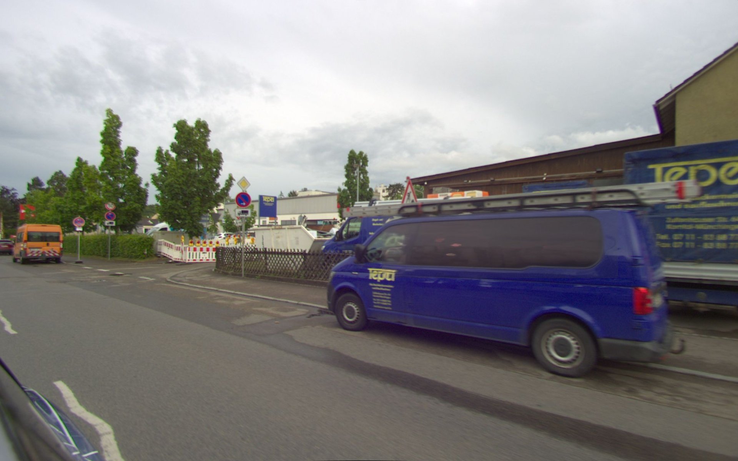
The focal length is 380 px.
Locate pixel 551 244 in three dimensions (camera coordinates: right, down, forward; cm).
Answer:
(222, 18, 454)

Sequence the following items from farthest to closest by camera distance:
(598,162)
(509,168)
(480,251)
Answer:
(509,168)
(598,162)
(480,251)

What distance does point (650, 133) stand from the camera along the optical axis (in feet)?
58.8

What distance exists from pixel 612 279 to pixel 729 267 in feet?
11.0

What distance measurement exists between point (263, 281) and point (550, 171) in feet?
53.6

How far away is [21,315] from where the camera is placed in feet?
24.7

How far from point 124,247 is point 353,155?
69.4ft

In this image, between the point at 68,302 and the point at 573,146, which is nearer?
the point at 68,302

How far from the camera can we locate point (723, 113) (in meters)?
12.8

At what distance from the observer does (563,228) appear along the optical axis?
4479mm

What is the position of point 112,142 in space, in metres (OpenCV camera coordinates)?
(-17.91, -6.04, 27.36)

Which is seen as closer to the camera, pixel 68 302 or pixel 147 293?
pixel 68 302

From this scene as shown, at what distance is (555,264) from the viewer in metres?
4.47

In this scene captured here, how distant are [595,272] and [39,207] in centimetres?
6017

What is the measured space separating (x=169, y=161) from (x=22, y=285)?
1245 centimetres

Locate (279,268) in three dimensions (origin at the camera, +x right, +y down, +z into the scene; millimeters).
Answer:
(-3233, 1477, 14814)

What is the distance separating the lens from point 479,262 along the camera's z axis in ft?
16.6

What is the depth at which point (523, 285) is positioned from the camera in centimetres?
465

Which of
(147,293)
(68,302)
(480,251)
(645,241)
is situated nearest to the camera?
(645,241)

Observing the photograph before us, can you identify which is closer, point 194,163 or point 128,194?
point 194,163

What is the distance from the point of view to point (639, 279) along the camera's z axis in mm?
3964

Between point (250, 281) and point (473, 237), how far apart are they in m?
10.4

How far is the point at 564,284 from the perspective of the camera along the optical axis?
14.4 ft
